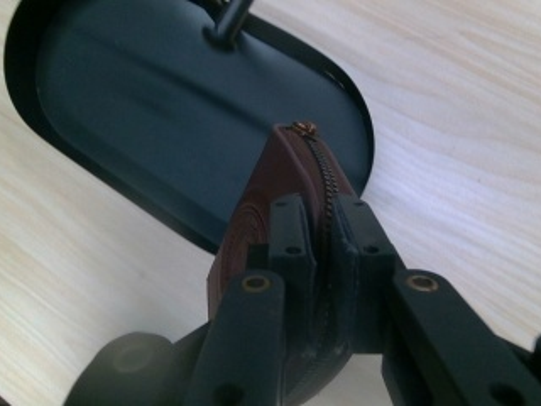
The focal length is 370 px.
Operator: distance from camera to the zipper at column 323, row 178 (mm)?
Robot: 132
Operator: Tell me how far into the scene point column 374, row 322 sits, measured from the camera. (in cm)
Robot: 7.9
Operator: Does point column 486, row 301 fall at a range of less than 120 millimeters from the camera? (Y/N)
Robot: N
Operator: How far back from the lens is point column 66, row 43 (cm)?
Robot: 30.8
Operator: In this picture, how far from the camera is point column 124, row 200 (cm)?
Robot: 29.2
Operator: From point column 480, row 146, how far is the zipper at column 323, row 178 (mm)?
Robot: 168
